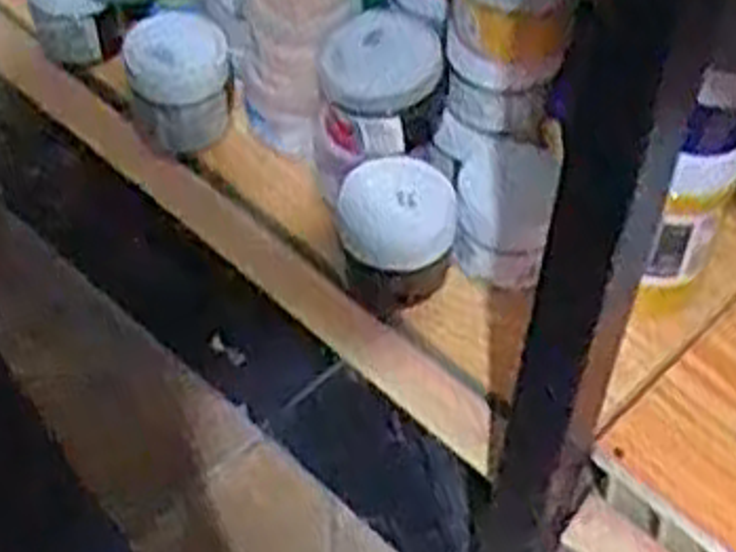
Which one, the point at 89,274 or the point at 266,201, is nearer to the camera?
the point at 266,201

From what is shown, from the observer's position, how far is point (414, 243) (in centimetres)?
65.3

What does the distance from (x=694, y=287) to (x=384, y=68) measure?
0.19 meters

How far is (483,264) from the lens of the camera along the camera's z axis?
0.66 metres

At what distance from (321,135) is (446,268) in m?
0.10

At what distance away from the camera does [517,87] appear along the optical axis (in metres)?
0.62

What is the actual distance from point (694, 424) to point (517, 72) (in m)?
0.21

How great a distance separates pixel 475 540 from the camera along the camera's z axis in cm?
71.4

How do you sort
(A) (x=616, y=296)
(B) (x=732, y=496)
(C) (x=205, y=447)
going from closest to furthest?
(A) (x=616, y=296) < (B) (x=732, y=496) < (C) (x=205, y=447)

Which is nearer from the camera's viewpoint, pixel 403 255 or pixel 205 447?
pixel 403 255

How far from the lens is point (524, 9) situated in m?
0.60

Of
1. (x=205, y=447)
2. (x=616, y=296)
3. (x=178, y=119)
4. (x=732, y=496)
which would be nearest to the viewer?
(x=616, y=296)

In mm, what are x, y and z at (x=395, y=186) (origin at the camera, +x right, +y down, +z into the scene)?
(14, -44, 654)

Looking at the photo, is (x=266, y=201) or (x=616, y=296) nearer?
(x=616, y=296)

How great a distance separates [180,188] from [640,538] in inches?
12.62

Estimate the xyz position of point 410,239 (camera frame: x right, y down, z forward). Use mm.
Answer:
(21, -18, 652)

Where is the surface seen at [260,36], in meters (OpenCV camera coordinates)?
(-0.053, -0.118, 0.653)

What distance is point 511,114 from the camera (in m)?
0.63

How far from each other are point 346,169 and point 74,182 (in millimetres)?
210

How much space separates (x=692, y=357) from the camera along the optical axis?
26.82 inches

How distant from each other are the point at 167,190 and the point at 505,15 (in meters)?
0.24

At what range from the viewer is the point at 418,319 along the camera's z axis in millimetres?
675

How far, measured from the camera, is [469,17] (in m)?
0.61
